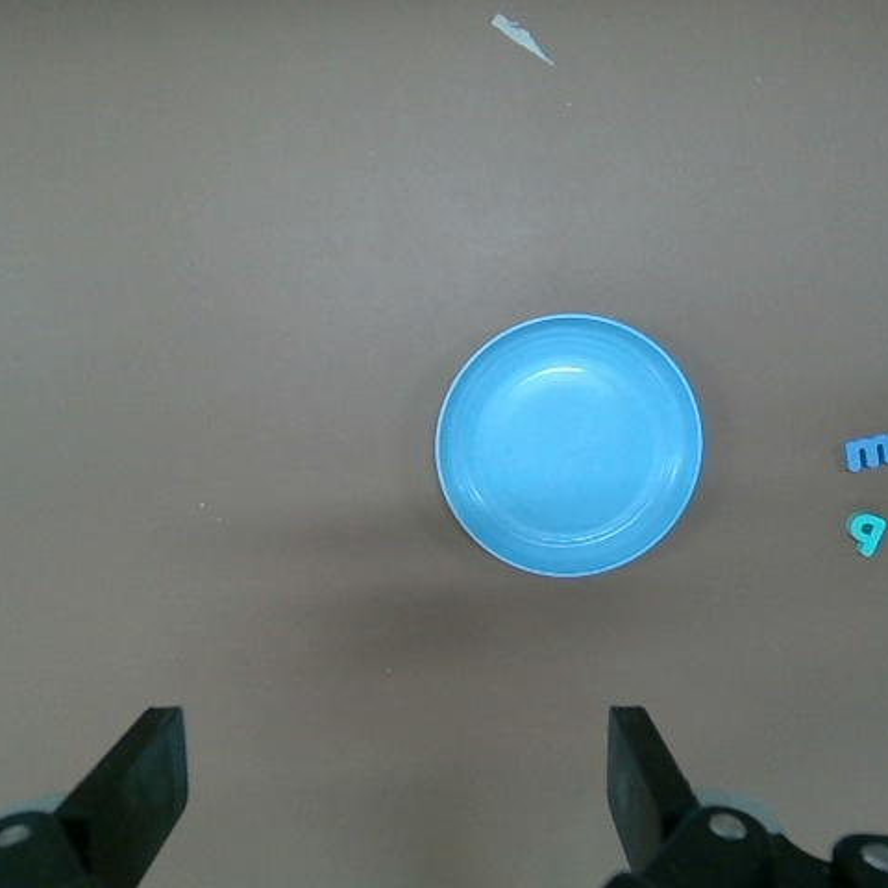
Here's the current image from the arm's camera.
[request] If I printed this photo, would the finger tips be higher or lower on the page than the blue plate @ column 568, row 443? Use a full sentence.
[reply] The finger tips are lower in the photo.
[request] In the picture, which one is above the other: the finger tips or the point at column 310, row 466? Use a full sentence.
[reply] In the picture, the point at column 310, row 466 is above the finger tips.
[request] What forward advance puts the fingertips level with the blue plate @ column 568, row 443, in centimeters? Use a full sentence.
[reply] Looking down the gripper's axis, the fingertips are behind the blue plate @ column 568, row 443 by 39.0 cm.
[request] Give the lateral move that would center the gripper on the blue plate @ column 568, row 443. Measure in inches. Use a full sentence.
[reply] For the fingers to line up with the blue plate @ column 568, row 443, the hand should shift 4.1 in right.
